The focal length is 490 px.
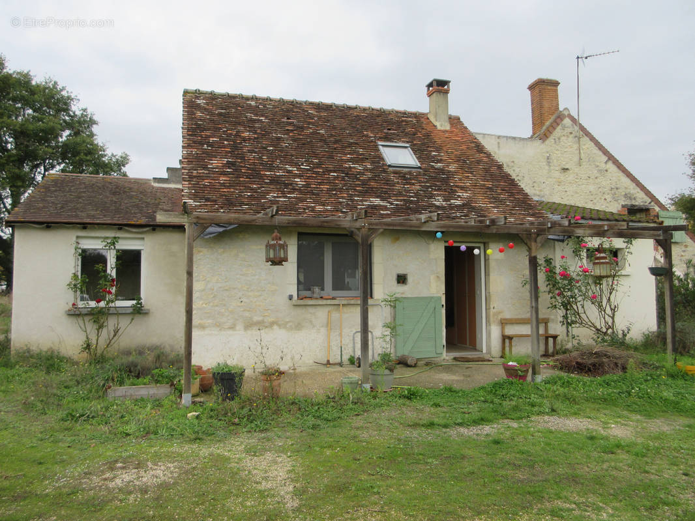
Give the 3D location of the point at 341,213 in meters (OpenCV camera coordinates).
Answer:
(-0.10, -0.86, 8.98)

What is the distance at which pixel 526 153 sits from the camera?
14.8 meters

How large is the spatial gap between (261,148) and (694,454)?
28.3 feet

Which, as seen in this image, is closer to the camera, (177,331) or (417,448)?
(417,448)

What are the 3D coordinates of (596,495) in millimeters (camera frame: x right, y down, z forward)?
(1961, 1848, 3889)

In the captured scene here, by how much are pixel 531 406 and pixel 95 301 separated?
821 centimetres

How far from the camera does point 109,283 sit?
9273 millimetres

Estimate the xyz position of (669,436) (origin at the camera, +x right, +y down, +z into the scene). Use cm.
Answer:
(345, 189, 530)

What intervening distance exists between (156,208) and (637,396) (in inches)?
385

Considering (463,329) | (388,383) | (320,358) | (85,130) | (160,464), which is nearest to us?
(160,464)

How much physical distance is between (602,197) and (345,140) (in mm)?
8635

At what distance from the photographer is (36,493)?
3.93 metres

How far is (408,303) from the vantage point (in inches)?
385

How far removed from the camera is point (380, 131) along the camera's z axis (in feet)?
39.3

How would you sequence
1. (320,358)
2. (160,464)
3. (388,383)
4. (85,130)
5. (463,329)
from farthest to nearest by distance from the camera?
(85,130), (463,329), (320,358), (388,383), (160,464)

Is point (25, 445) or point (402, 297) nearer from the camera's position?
point (25, 445)

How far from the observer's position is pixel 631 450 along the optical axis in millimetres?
4871

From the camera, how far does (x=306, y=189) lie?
9.43 metres

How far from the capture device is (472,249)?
11.0 m

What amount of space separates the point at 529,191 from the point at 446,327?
5.25 metres

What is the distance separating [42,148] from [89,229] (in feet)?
48.8

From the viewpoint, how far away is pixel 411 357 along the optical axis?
9.24 meters

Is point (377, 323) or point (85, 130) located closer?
point (377, 323)
